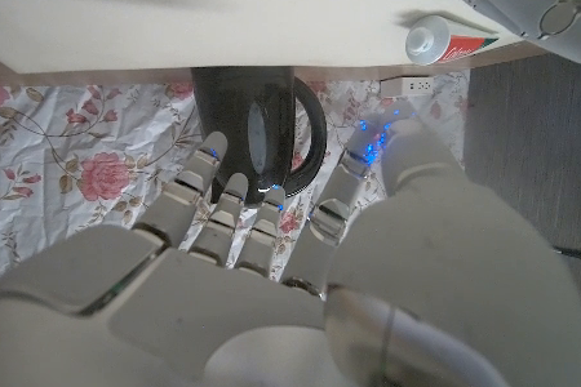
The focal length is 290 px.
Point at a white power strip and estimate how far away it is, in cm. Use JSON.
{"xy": [400, 87], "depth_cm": 78.0}
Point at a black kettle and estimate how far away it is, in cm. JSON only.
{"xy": [245, 94], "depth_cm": 39.6}
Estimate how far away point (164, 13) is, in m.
0.19
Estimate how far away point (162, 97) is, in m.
0.55
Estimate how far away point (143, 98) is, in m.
0.54
